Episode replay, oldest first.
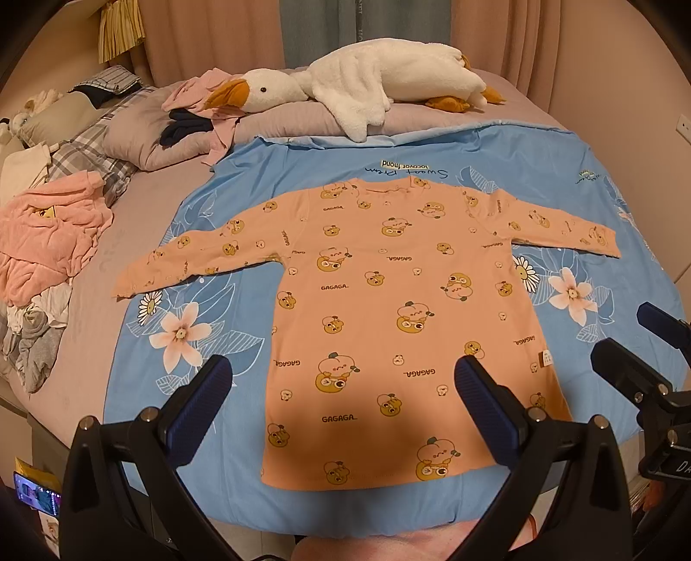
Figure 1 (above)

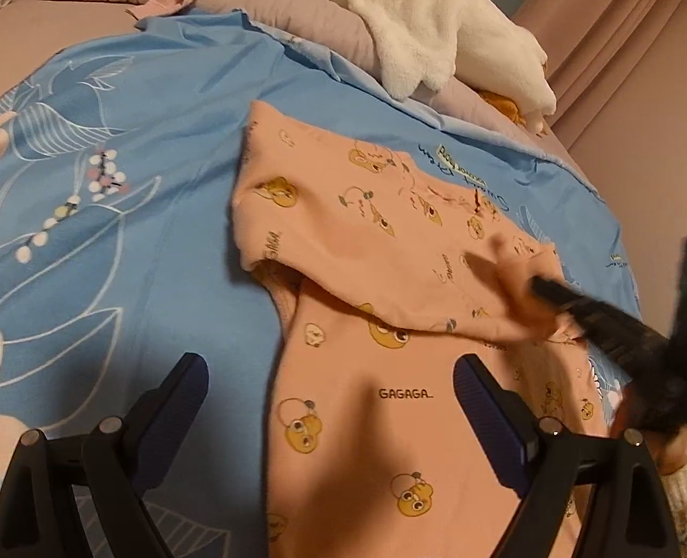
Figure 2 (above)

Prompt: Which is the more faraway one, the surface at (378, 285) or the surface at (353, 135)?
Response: surface at (353, 135)

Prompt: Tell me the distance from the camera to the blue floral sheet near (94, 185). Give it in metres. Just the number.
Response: 0.138

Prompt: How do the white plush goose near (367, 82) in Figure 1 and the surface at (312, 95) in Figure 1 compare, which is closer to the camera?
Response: white plush goose near (367, 82) in Figure 1

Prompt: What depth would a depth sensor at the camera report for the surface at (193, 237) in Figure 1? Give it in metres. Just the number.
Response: 0.405

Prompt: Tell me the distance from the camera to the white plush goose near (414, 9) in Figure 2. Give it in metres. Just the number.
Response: 0.379

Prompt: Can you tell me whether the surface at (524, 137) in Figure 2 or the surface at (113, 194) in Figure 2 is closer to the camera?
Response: surface at (113, 194) in Figure 2

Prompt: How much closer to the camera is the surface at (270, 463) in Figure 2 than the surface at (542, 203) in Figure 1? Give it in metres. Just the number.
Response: 0.326

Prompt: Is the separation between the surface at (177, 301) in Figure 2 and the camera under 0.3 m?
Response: yes

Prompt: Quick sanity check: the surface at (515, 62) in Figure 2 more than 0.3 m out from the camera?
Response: yes

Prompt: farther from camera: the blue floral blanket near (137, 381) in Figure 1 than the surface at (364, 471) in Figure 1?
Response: yes

